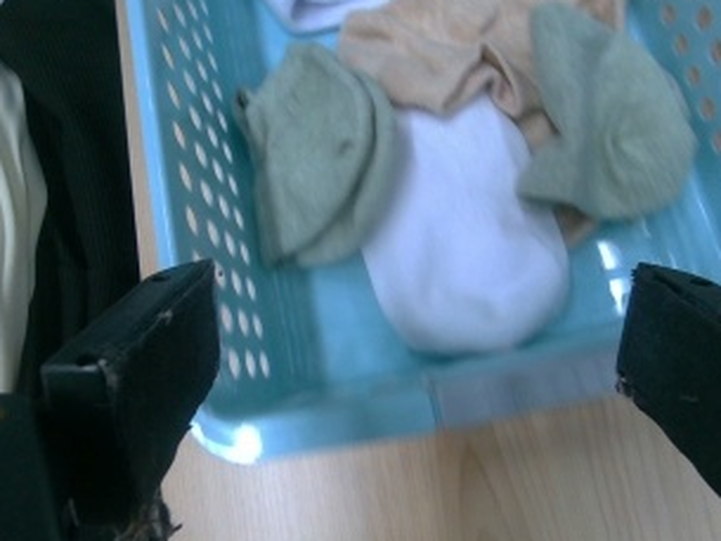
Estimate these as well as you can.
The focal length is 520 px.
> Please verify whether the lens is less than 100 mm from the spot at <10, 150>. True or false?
false
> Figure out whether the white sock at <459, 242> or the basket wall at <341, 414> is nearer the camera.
basket wall
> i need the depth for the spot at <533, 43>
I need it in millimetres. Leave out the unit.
194
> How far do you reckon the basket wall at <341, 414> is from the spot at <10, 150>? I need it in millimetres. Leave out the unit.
234
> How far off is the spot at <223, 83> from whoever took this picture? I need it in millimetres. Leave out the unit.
233
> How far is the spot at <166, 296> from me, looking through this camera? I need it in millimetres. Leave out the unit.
81
